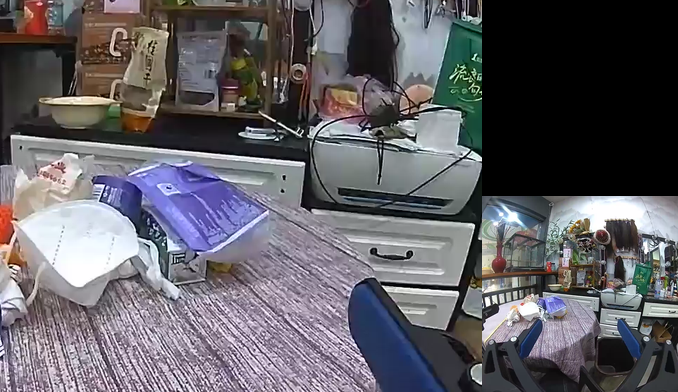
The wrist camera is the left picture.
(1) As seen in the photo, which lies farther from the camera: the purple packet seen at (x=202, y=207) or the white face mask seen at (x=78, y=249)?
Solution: the purple packet
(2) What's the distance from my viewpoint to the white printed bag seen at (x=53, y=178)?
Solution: 410 mm
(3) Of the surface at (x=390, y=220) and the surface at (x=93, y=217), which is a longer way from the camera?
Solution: the surface at (x=390, y=220)
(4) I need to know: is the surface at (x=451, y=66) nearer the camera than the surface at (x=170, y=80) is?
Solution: yes
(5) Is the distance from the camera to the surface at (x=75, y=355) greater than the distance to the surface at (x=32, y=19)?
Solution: no
